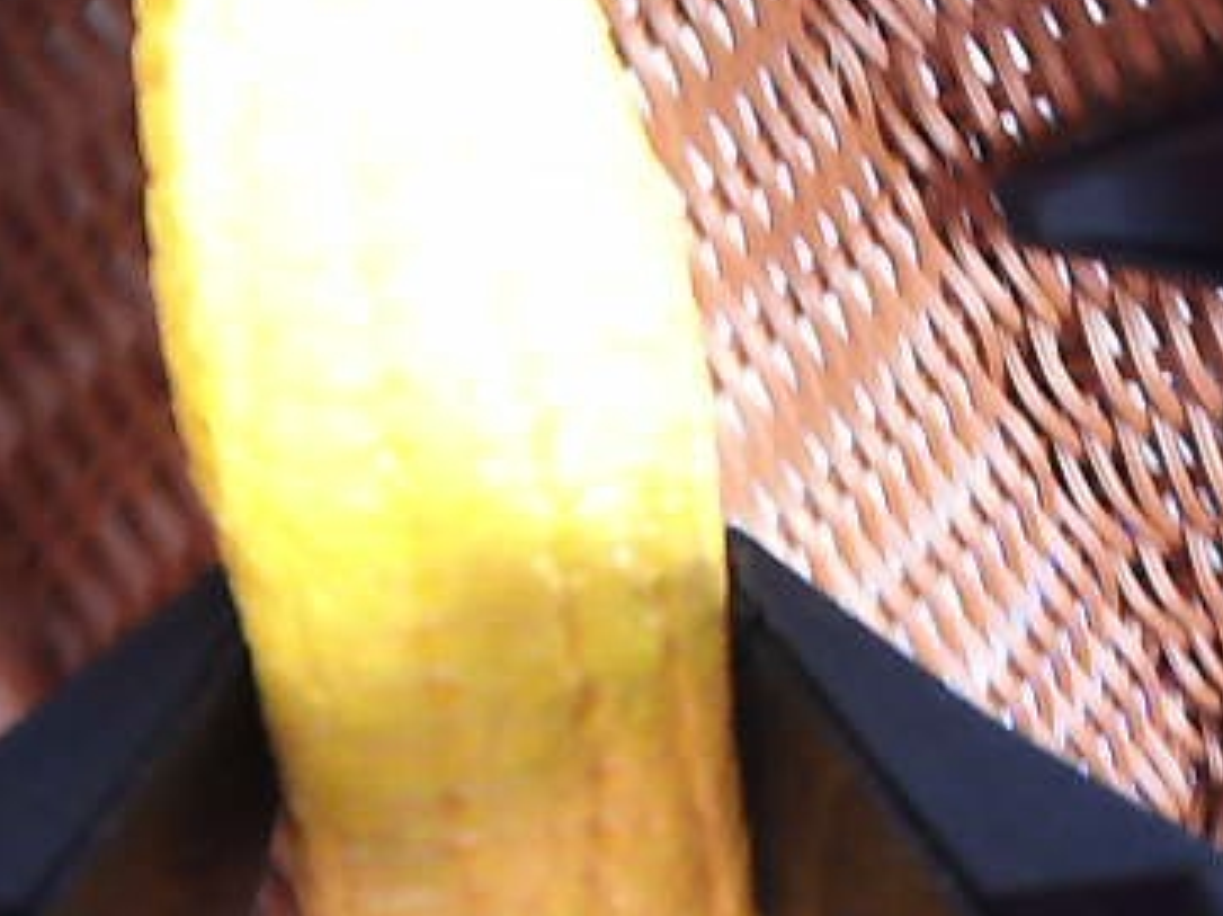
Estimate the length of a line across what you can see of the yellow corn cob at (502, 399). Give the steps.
True span ~ 3.9 cm
Edges: (187, 447), (709, 369)
Apparent span = sqrt((709 - 187)**2 + (447 - 369)**2) = 528 px
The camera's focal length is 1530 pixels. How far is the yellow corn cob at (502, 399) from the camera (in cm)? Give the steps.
Distance from the camera = focal length * true span / apparent span = 1530 * 3.9 / 528 = 11.3 cm
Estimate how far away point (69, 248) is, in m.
0.18
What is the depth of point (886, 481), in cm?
21.2
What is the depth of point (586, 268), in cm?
11.0
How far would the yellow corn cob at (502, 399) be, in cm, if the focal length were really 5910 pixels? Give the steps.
Distance from the camera = focal length * true span / apparent span = 5910 * 3.9 / 528 = 43.7 cm
